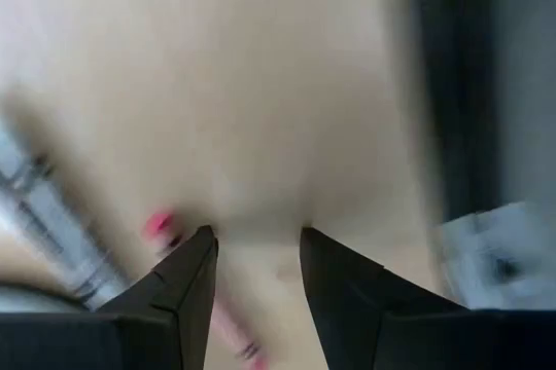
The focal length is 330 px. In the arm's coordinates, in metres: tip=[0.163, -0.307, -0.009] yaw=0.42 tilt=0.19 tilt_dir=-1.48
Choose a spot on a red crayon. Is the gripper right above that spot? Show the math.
Red crayon: pixel (160, 223)
Spot straight below the gripper: (261, 245)
Error right in the image ≈ -0.033 m
Error up in the image ≈ 0.008 m
Image right, in the arm's axes = (cos(yaw), sin(yaw)) = (cos(0.42), sin(0.42)) = (0.913, 0.408)
Image up, in the arm's axes = (-sin(yaw), cos(yaw)) = (-0.408, 0.913)
Move = error right × image right + error up × image up = -0.033 × (0.913, 0.408) + 0.008 × (-0.408, 0.913) = (-0.033, -0.006) m
New position = tip + move = (0.163, -0.307) + (-0.033, -0.006) = (0.130, -0.313) m
Length of the move = √((-0.033)² + (-0.006)²) = 0.034 m
Lined up (within 0.02 m)? 0.034 ≥ 0.02, so no
